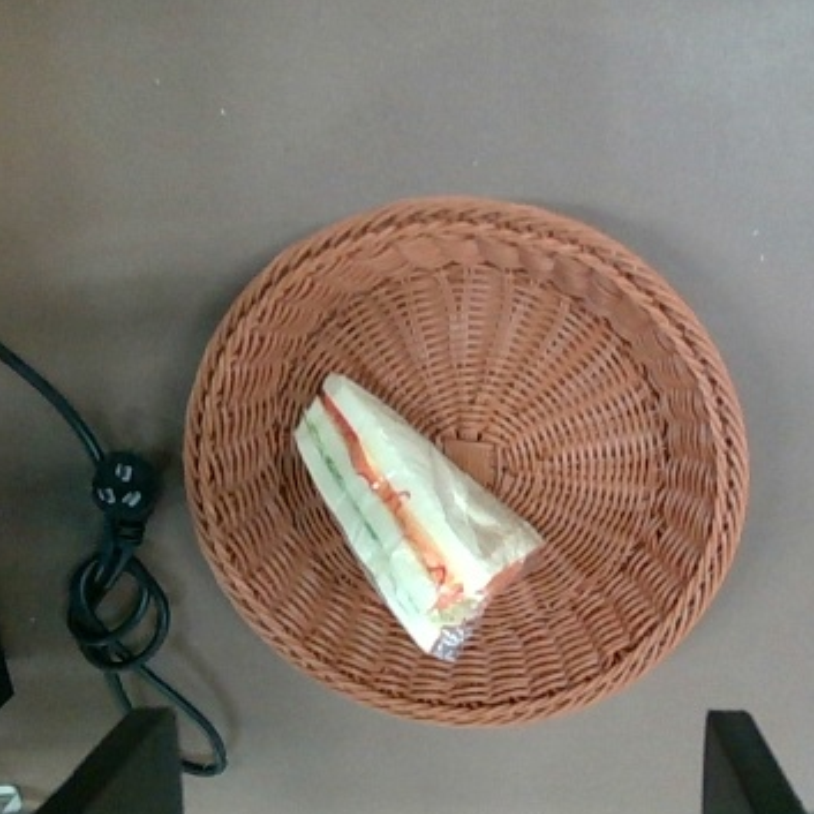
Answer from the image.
**Question:** Find a sandwich and give the pixel.
**Answer:** (407, 513)

**Question:** Any idea how wide the basket at (626, 379) is? (in cm) Answer in a sentence.
**Answer:** Edge to edge, the basket at (626, 379) spans 29 cm.

